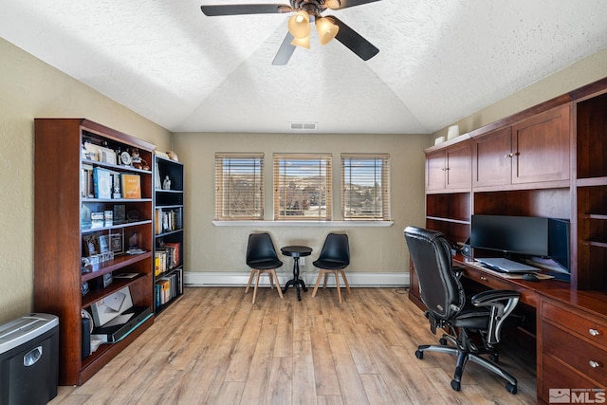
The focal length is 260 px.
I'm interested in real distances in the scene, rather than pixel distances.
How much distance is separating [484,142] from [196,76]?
3059 millimetres

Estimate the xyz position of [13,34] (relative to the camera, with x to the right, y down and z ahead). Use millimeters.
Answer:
(-1935, -1121, 1746)

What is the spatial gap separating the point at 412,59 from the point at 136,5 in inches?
94.5

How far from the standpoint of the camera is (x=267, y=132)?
13.4 feet

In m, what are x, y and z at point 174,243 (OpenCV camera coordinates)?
(-1.84, 0.58, 3.75)

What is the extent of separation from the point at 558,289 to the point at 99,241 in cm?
373

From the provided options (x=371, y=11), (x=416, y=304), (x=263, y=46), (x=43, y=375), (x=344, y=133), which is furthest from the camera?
(x=344, y=133)

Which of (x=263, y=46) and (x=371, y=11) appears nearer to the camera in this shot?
(x=371, y=11)

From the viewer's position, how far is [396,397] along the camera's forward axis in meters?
1.82

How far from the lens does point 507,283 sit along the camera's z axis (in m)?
2.00

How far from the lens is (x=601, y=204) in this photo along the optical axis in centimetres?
175

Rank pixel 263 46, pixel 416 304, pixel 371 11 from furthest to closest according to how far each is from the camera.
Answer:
pixel 416 304 > pixel 263 46 > pixel 371 11

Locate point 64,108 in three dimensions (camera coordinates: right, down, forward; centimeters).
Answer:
(-200, -78, 218)

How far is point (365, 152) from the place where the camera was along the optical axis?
163 inches

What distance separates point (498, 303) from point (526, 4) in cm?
208

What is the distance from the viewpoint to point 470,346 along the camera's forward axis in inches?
82.4

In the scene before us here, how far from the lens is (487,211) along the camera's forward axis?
270 cm

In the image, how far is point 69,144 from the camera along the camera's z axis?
6.26 ft

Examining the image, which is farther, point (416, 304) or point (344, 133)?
point (344, 133)

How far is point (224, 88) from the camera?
3.22 meters

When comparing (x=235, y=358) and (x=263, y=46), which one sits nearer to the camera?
(x=235, y=358)

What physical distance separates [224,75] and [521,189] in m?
3.14

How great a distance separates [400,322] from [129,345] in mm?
2760
